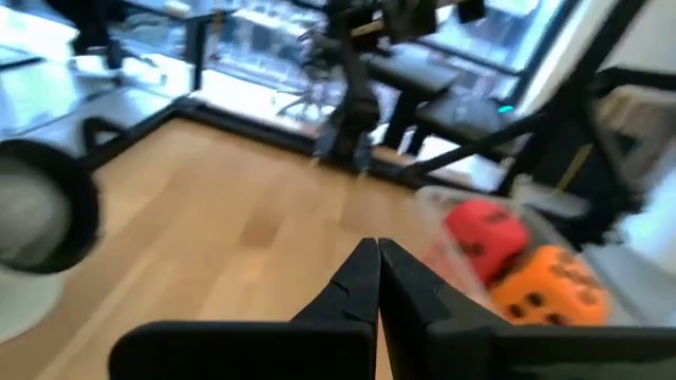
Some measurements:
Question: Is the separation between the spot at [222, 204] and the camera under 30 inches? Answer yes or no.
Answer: Yes

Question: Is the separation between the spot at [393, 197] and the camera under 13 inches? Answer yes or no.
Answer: No

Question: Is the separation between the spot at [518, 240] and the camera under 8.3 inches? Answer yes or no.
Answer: No

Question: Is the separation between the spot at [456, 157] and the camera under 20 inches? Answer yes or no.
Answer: No

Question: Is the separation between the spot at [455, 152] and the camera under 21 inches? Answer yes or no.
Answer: No

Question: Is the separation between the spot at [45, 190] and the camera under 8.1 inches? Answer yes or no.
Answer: No

